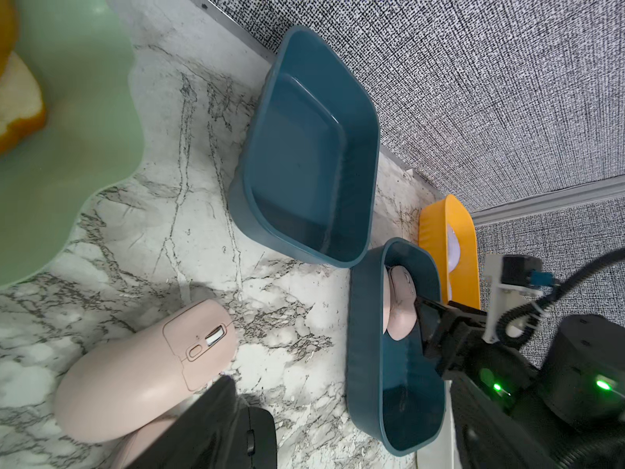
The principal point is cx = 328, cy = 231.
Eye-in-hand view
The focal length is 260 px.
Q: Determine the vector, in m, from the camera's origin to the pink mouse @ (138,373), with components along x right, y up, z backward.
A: [-0.128, -0.081, -0.169]
